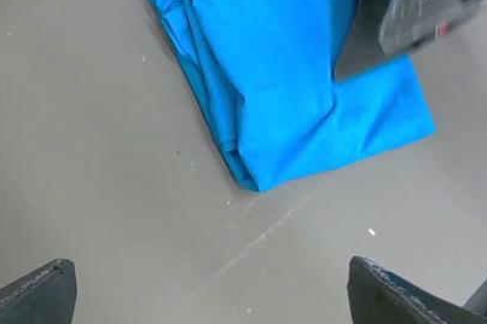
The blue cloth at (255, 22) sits 12.4 inches from the gripper's fingertips.
